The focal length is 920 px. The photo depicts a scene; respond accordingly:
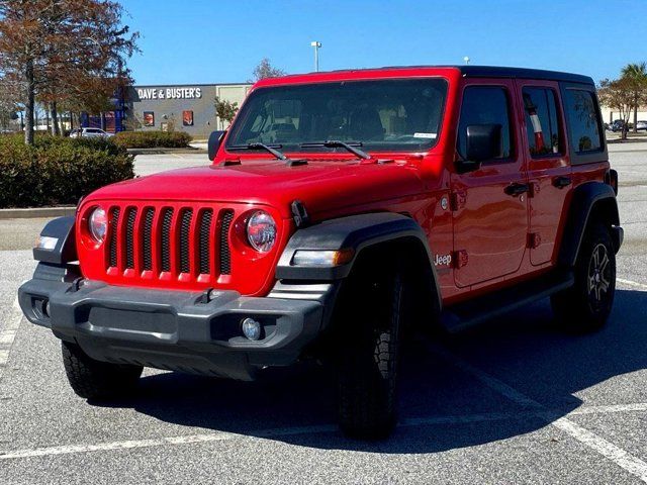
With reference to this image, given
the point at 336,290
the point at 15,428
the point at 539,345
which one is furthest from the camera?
the point at 539,345

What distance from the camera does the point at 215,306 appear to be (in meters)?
4.13

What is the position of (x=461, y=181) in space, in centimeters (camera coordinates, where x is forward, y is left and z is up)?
(541, -81, 36)

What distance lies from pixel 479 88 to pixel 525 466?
256cm

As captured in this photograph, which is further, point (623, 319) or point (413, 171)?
point (623, 319)

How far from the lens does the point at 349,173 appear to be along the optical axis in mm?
4871

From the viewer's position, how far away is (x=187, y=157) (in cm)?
4388

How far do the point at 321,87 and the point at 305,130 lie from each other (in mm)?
352

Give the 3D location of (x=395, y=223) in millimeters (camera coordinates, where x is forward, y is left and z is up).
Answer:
(4516, -356, 92)

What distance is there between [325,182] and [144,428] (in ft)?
5.27

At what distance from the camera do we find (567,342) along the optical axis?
22.1 feet

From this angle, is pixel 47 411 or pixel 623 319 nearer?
pixel 47 411

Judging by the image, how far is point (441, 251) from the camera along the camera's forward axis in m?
5.18

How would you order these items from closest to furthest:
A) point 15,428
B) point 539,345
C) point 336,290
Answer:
point 336,290 < point 15,428 < point 539,345

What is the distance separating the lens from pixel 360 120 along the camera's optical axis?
223 inches

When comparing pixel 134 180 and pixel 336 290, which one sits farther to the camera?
pixel 134 180

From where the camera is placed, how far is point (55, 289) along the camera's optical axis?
468cm

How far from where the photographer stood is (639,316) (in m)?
7.55

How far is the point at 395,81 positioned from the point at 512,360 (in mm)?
2051

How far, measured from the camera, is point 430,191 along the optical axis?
513 cm

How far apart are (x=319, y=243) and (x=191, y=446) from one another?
1261 mm

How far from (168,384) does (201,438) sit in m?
1.07

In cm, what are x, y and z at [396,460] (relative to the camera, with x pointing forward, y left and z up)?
(432, -35, -103)
